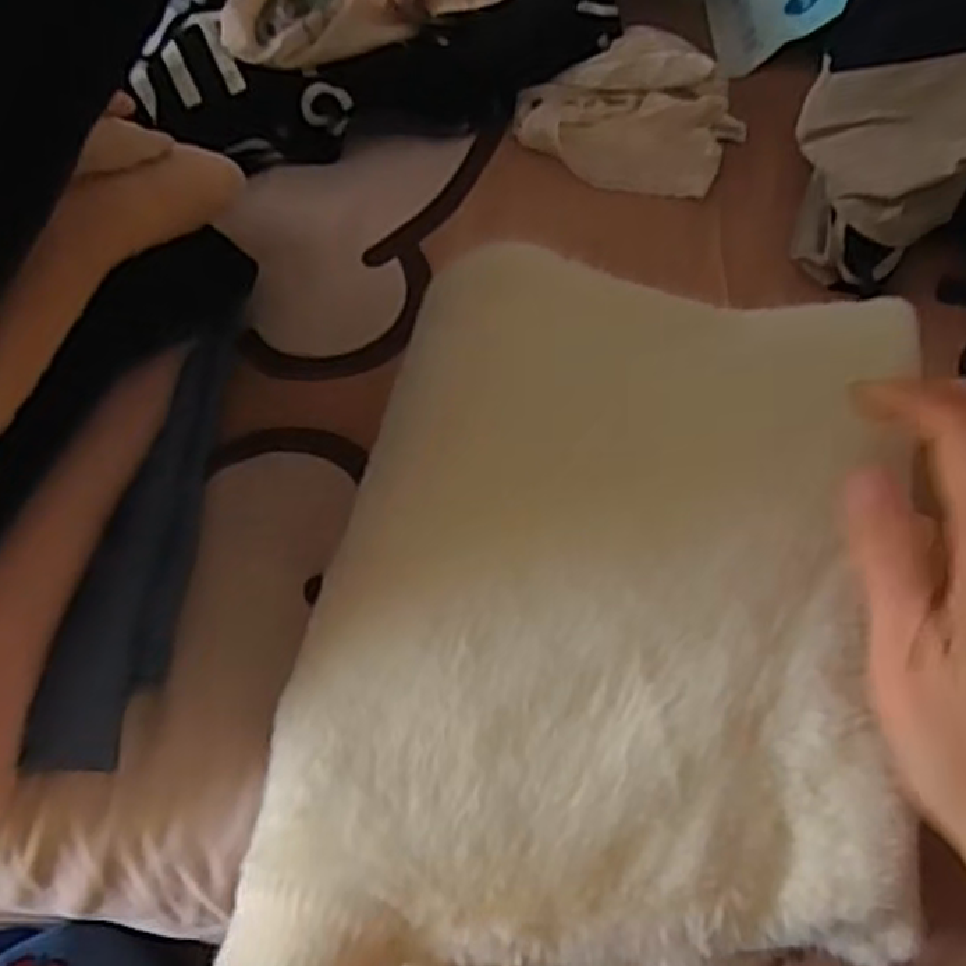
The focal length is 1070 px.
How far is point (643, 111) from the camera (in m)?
0.597
